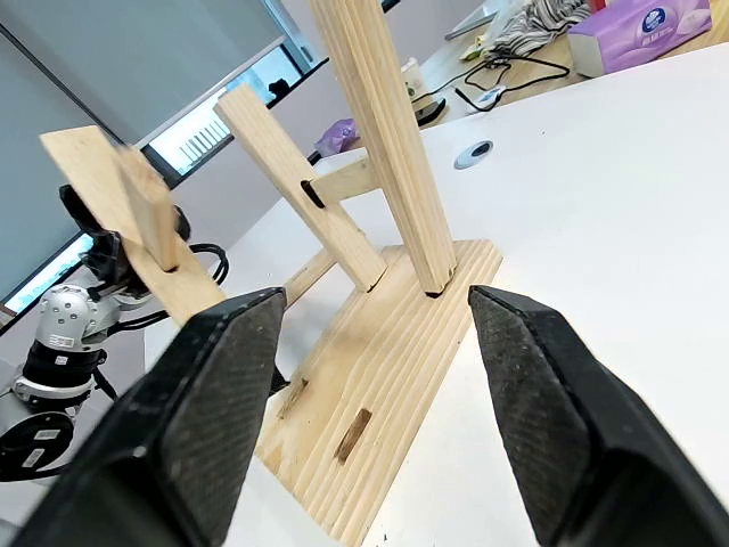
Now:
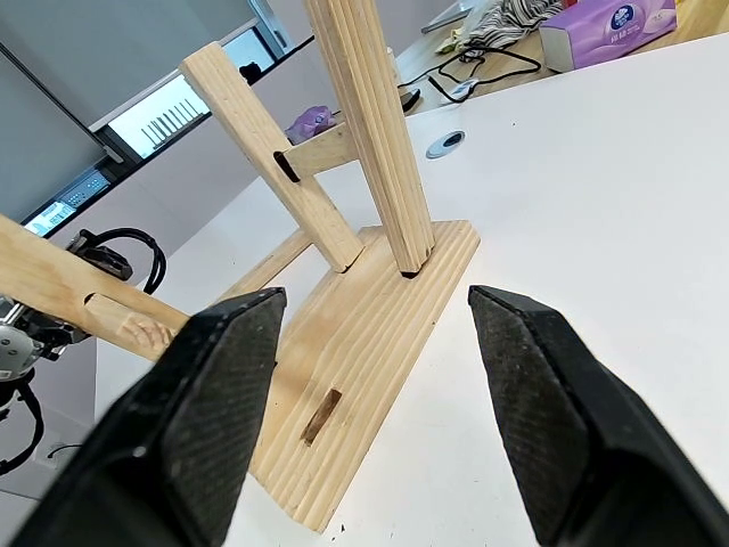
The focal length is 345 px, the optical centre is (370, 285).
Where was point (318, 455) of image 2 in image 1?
[352, 473]
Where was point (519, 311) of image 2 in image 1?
on the gripper
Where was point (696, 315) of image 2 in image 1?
out of view
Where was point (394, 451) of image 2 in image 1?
[427, 468]
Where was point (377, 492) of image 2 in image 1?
[411, 508]
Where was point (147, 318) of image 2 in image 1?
hidden
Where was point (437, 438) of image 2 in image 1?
[471, 456]
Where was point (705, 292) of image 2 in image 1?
out of view
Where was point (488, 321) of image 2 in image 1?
on the gripper
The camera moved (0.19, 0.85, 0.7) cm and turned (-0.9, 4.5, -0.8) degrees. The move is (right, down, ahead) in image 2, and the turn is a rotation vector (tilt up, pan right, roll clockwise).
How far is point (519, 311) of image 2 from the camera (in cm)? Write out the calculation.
In image 1: it moves with the camera, so can't triangulate
Depth by eye ≈ 7.2 cm
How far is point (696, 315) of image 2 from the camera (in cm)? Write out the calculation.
In image 1: out of view, so can't triangulate
Depth by eye ≈ 16.7 cm
